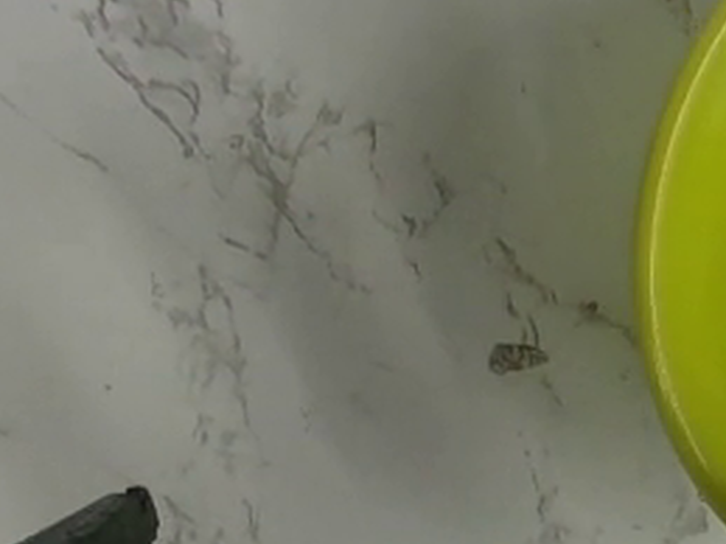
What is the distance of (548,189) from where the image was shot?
195 mm

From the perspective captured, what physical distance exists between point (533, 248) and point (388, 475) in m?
0.049

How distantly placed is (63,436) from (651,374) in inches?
4.18

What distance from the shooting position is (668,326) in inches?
5.73

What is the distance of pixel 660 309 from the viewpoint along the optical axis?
144 millimetres

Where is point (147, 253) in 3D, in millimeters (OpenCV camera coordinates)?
(-36, -3, 195)

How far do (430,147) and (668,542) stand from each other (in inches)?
3.39

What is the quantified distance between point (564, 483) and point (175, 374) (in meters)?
0.073

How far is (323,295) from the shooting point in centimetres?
19.6

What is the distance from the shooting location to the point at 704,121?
14.2 cm

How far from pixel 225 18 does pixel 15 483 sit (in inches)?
3.47

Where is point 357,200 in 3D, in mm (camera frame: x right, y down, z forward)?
(-1, -12, 195)

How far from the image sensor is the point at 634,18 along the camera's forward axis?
0.194 metres

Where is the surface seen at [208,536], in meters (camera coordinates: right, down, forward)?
(-0.028, 0.048, 0.198)

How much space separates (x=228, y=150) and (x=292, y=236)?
0.018 metres

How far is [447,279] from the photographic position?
0.196 m

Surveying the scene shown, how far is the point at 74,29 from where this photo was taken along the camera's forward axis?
0.629 ft

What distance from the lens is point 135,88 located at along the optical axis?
0.632 ft
